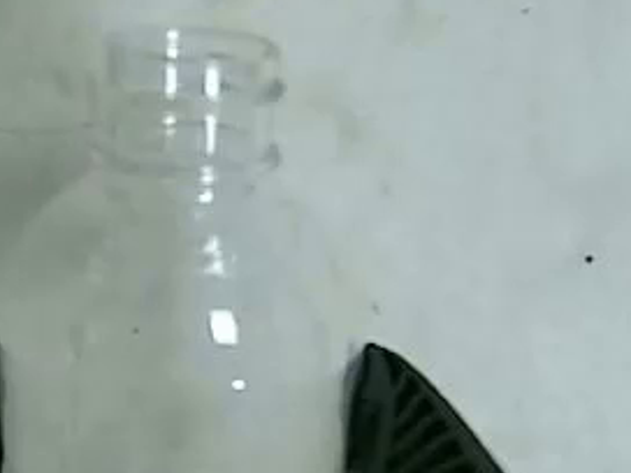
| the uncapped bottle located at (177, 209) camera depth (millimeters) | 150 |
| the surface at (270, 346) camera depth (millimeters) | 152 |
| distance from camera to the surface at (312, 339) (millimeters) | 155 |
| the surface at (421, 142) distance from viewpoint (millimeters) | 161 |
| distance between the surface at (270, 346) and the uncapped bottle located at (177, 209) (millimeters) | 24 |
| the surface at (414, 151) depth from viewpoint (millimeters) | 161 |
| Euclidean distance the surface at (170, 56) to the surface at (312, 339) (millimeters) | 47 |
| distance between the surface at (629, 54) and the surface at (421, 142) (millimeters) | 33 |
